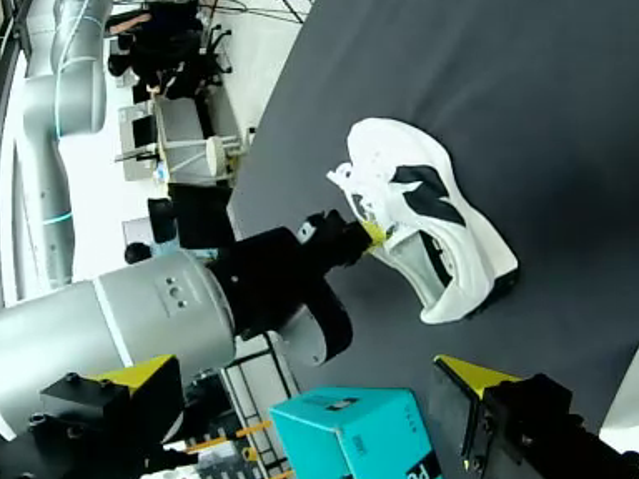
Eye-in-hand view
Q: Find the depth of the spot at pixel (525, 283).
A: 1.1 ft
Q: Find the depth of the spot at pixel (273, 14).
A: 7.1 ft
Q: Find the depth of the spot at pixel (147, 155).
A: 10.6 ft
Q: Find the depth of the spot at pixel (54, 315).
A: 0.6 ft
Q: Find the depth of the spot at pixel (267, 25).
A: 7.4 ft
Q: Find the depth of the spot at pixel (84, 118).
A: 1.6 ft
